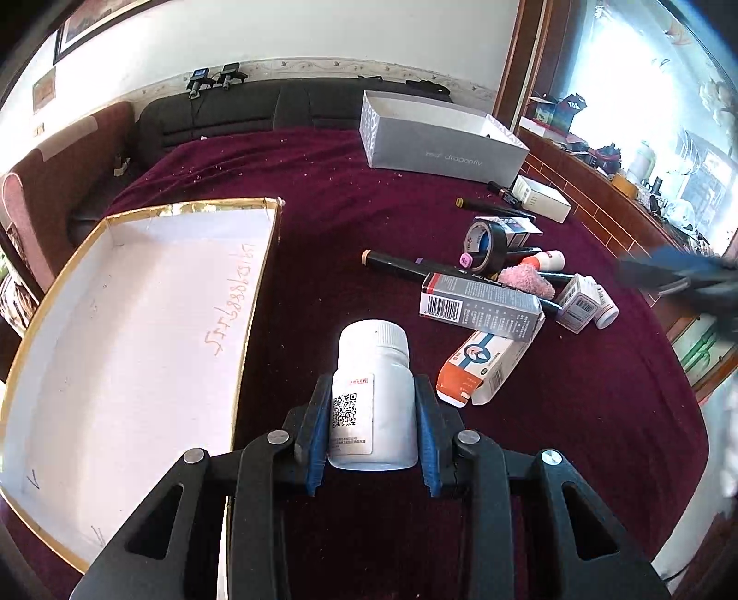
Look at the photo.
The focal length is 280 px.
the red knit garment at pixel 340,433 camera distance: Not in view
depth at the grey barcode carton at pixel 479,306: 19.3 centimetres
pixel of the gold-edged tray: 169,339
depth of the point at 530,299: 18.4 centimetres
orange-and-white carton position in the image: 479,369
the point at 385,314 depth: 22.3 centimetres
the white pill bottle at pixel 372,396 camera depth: 9.5 centimetres
